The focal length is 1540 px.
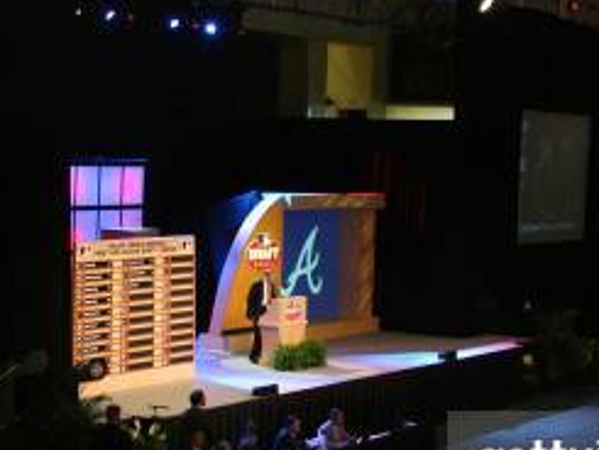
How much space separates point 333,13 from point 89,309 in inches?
293

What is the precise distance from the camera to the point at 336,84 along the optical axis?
1167 inches

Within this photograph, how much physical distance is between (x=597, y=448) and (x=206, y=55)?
10423 millimetres

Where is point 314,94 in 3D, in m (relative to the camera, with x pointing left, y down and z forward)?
(-0.27, -2.36, 28.02)

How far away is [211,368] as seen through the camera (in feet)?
64.7

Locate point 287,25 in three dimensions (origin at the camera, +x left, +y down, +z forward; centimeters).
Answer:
(20, -336, 2628)

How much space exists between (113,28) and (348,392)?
6.35 meters

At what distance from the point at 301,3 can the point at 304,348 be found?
20.0 ft

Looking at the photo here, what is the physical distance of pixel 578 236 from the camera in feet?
83.0

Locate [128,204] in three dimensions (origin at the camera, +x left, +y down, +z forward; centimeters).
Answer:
(244, -29, 2203)

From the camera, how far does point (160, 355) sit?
1912cm

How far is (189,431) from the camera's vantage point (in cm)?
1256

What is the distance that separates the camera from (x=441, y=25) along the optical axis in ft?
81.9

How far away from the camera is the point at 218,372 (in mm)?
19323

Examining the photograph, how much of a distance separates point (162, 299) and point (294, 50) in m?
9.57

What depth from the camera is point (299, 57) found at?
27700 mm

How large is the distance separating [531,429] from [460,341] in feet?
14.0

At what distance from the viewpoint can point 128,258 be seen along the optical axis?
18716 millimetres
